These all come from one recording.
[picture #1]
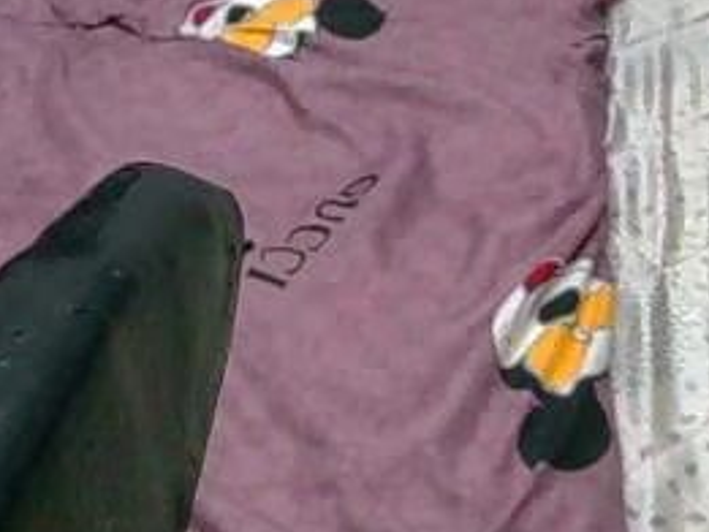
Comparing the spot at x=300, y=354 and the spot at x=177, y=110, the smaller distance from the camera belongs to the spot at x=300, y=354.
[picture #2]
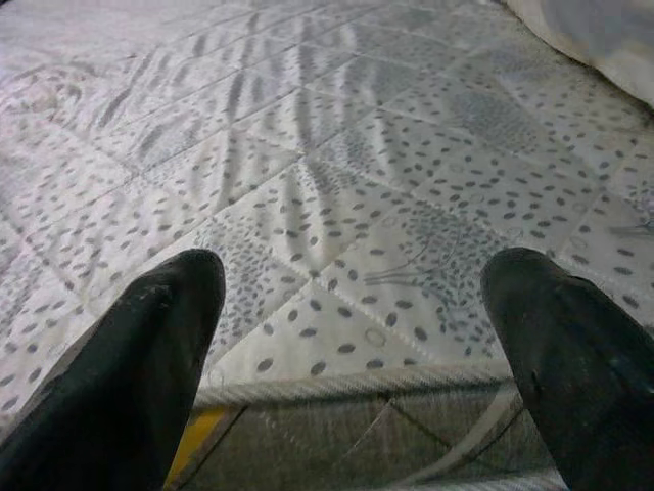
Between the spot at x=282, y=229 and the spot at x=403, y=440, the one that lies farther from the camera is the spot at x=282, y=229.
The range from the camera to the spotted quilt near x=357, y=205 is 286 mm.
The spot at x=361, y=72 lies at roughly 448 mm from the camera.
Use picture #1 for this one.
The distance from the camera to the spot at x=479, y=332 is 523 mm.
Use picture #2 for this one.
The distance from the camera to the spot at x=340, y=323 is 221 mm.
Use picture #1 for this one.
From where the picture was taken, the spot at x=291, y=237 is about 578 mm away.
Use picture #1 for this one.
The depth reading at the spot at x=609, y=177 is 618 mm.
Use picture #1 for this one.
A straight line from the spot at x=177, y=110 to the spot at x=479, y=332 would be 245 mm long.
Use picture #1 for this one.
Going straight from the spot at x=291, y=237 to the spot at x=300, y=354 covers 79 mm.
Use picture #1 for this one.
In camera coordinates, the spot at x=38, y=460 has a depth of 66 mm.
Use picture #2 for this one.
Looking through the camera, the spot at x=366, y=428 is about 200 mm away.
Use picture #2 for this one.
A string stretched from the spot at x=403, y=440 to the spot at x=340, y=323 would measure 64 mm.
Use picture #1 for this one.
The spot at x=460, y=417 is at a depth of 487 mm.
